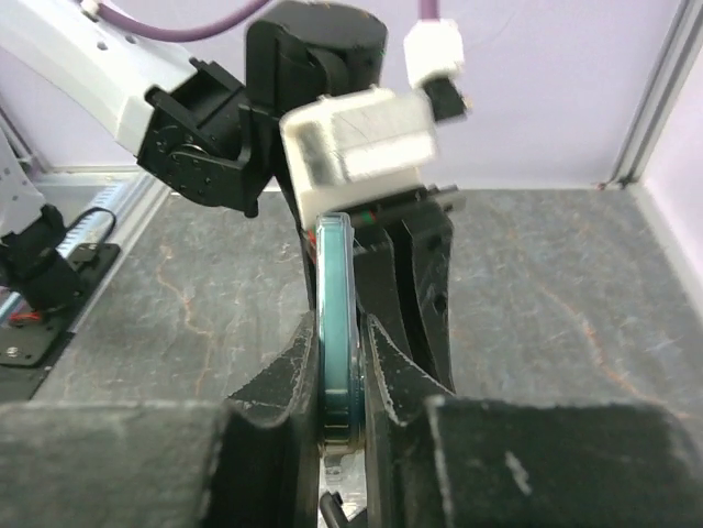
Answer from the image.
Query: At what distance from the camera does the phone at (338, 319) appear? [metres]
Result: 0.116 m
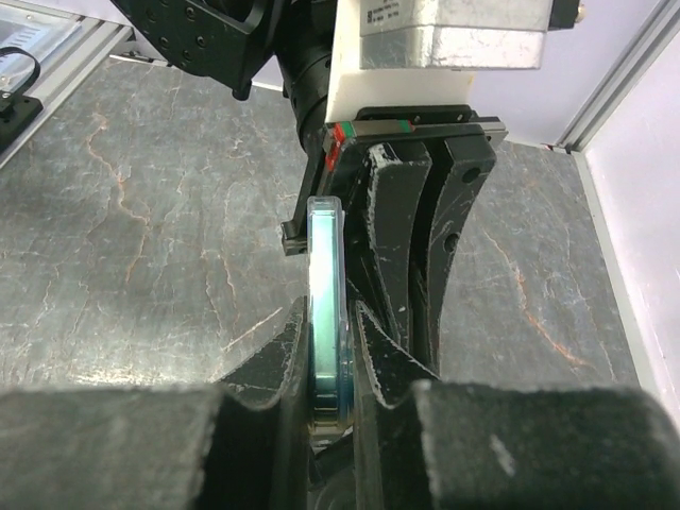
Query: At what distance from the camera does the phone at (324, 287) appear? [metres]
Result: 0.119 m
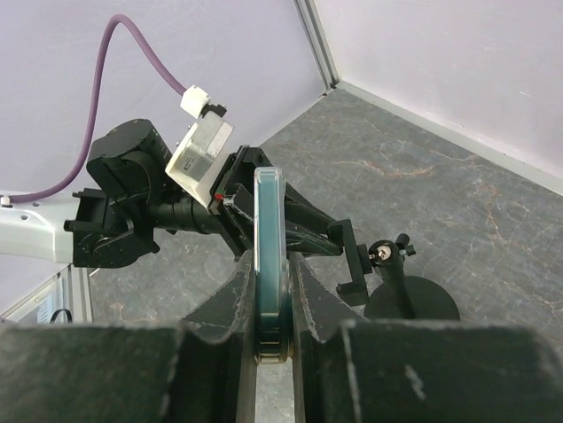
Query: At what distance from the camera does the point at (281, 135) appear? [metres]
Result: 0.777 m
